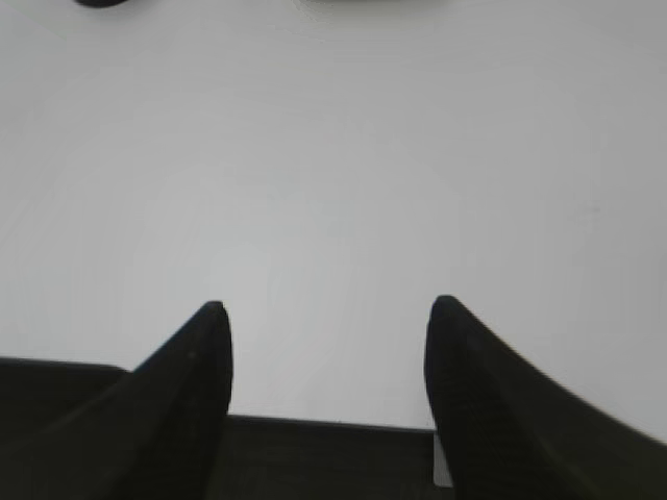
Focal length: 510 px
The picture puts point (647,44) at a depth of 43.7 cm.
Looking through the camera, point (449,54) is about 44.3 cm away.
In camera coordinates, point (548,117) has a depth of 40.7 cm.
